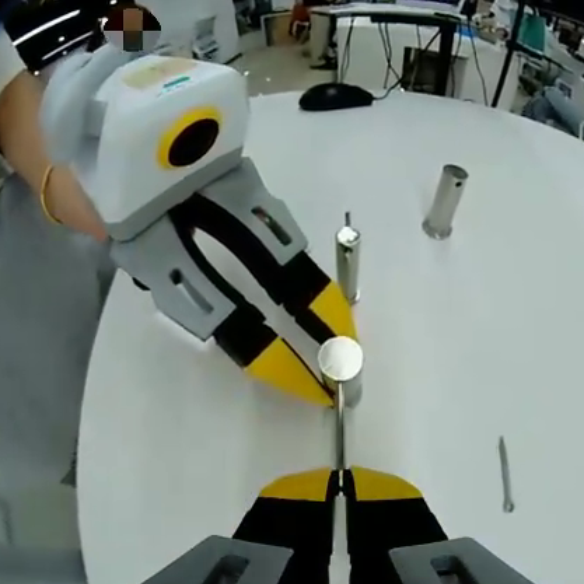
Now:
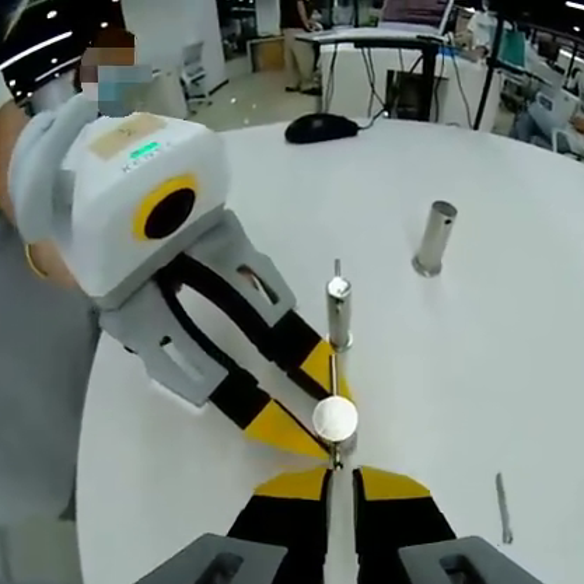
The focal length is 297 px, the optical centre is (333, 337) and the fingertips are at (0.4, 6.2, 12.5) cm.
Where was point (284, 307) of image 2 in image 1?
[296, 248]
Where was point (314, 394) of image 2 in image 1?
[320, 336]
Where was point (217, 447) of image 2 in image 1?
[222, 393]
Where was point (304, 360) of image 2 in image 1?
[313, 300]
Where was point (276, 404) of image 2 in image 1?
[282, 341]
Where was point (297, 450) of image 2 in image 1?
[300, 394]
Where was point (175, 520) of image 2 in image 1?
[176, 471]
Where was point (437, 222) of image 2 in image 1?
[447, 185]
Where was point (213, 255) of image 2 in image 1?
[228, 196]
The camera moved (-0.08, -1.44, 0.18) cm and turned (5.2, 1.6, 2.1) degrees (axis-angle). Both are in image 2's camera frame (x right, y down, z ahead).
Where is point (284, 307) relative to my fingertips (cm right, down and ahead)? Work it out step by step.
Same point in image 1: (296, 248)
Lens distortion: too large to triangulate
Depth by eye ≈ 14.5 cm
Right of the camera = (x - centre x) * depth / focal length = (284 - 333) * 14.5 / 297 = -2.4 cm
Down from the camera = (y - centre y) * depth / focal length = (307 - 337) * 14.5 / 297 = -1.5 cm
From the fingertips = (right, down, depth) - fingertips = (-2.4, -1.5, 14.5) - (0.4, 6.2, 12.5) = (-2.8, -7.7, 2.0) cm
If I closed now, would that point be between the fingertips? no
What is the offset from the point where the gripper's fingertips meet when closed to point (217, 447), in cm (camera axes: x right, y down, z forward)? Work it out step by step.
Same point in image 1: (222, 393)
Lens distortion: too large to triangulate
Depth by eye ≈ 17.4 cm
Right of the camera ≈ -7.5 cm
Down from the camera ≈ 7.1 cm
From the fingertips = (right, down, depth) - fingertips = (-7.5, 7.1, 17.4) - (0.4, 6.2, 12.5) = (-7.9, 0.9, 4.9) cm
If I closed now, would that point be between the fingertips? no
